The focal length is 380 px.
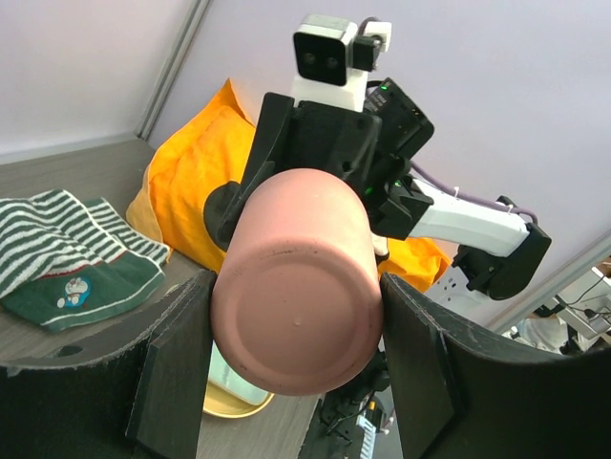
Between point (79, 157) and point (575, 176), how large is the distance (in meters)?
1.03

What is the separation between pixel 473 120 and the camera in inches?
30.44

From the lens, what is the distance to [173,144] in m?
0.79

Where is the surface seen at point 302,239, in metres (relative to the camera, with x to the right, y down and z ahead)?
(-0.001, 0.003, 0.129)

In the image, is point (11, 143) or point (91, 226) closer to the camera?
point (91, 226)

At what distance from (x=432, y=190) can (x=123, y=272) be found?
487 mm

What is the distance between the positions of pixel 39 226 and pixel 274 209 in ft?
1.75

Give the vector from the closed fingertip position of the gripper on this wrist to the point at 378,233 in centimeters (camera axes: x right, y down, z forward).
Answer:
(7.9, -1.6, 24.5)

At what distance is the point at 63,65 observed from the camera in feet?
2.21

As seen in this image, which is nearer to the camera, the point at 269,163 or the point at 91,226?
the point at 269,163

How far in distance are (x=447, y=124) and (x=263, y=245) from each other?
76.8cm

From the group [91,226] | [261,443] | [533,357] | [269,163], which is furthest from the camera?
[91,226]

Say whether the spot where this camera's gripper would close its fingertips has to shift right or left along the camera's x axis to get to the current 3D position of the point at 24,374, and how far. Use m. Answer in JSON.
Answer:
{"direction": "left", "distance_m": 0.030}

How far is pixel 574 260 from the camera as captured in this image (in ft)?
2.60

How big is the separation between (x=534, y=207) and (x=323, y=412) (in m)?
0.60

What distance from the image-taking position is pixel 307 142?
0.913 ft

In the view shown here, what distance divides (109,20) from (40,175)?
1.038 feet

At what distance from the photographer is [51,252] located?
1.637 ft

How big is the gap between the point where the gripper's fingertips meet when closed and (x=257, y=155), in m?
0.14

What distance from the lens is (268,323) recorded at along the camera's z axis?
0.13m

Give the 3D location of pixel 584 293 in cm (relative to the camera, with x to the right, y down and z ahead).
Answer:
(65.5, 14.5, 87.2)

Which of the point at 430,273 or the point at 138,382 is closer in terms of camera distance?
the point at 138,382

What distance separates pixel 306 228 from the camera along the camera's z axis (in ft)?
0.45

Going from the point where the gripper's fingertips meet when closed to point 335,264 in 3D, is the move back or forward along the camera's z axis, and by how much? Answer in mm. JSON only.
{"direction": "back", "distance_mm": 24}

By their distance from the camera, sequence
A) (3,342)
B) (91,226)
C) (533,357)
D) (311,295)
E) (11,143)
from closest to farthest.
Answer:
1. (533,357)
2. (311,295)
3. (3,342)
4. (91,226)
5. (11,143)

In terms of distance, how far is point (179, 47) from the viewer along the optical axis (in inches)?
35.14

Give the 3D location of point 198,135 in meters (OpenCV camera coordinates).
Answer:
(-0.241, -0.214, 0.833)
